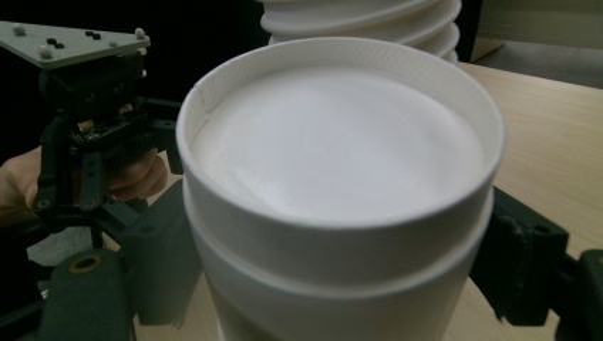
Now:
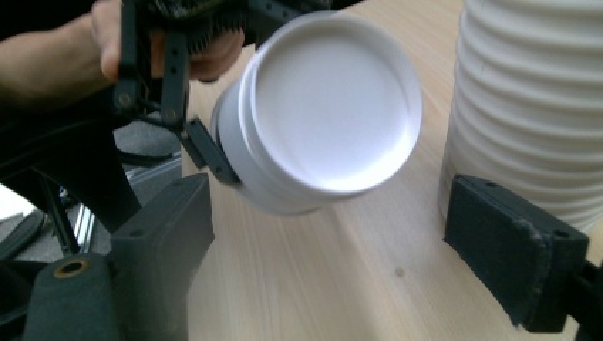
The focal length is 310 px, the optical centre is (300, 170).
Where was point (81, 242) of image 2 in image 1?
out of view
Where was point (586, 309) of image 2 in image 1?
on the gripper
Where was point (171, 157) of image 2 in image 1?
hidden
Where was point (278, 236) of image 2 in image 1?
[196, 327]
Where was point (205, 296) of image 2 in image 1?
out of view
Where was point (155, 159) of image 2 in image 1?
hidden
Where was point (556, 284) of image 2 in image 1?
on the gripper
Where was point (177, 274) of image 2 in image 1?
on the gripper
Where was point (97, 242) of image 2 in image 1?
out of view
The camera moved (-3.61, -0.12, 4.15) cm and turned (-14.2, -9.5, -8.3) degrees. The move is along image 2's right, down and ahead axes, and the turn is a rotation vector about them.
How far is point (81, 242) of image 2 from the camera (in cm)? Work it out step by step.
Same point in image 1: out of view, so can't triangulate
Estimated depth ≈ 106.3 cm
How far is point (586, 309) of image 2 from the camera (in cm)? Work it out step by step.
Same point in image 1: it moves with the camera, so can't triangulate
Estimated depth ≈ 5.8 cm
